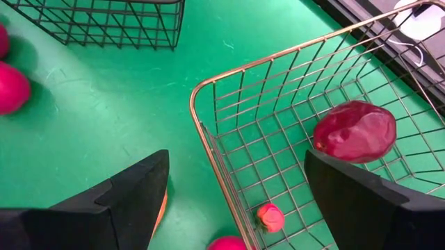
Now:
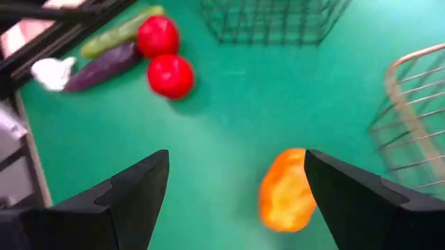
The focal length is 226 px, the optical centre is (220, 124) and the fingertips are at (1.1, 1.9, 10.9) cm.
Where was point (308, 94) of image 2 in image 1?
[162, 103]
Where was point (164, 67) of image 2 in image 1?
out of view
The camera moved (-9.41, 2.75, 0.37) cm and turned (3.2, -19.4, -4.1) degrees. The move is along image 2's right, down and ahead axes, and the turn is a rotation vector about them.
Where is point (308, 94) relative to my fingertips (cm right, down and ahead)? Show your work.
In image 1: (162, 103)
Lens distortion: small
Without the rotation = (162, 103) rotated by (-3.2, 19.4, 4.1) degrees = (241, 115)
Parallax in x = 241 - 308 = -67 px
Pixels from centre = 241 - 220 = 21 px
Depth = (focal length * move right - pixels from centre * move ahead) / parallax = (226 * (-9.41) - 21 * 0.37) / (-67) = (-2126.66 - 7.77) / (-67) = -2134.43 / (-67) = 31.9 cm
Right of the camera = (x - centre x) * depth / focal length = (308 - 220) * 31.9 / 226 = 12.4 cm
Down from the camera = (y - centre y) * depth / focal length = (94 - 124) * 31.9 / 226 = -4.2 cm
From the fingertips = (right, down, depth) - fingertips = (12.4, -4.2, 31.9) - (1.1, 1.9, 10.9) = (11.3, -6.1, 21.0) cm
Is that point where the fingertips would close? no
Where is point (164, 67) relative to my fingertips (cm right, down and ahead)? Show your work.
In image 1: out of view, so can't triangulate
Depth ≈ 31.6 cm
Right of the camera = (x - centre x) * depth / focal length = (164 - 220) * 31.6 / 226 = -7.8 cm
Down from the camera = (y - centre y) * depth / focal length = (67 - 124) * 31.6 / 226 = -8.0 cm
From the fingertips = (right, down, depth) - fingertips = (-7.8, -8.0, 31.6) - (1.1, 1.9, 10.9) = (-8.9, -9.9, 20.7) cm
Is that point where the fingertips would close? no
